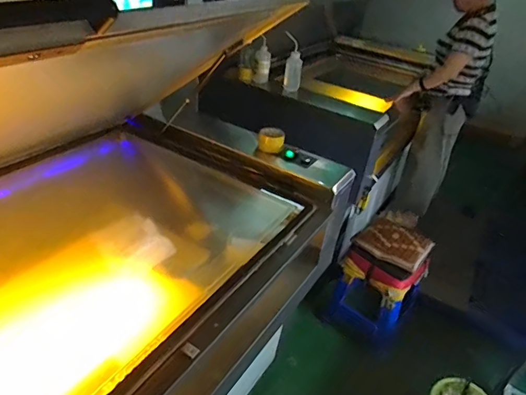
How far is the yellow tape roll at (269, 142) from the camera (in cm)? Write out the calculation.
Opposite edges: (257, 140), (285, 140)
True size ≈ 9.5 cm
Size in pixels = 285 − 257 = 28 px
Focal length ≈ 410 px
Distance from the camera = focal length × true size / size in pixels = 410 × 9.5 / 28 = 139.1 cm
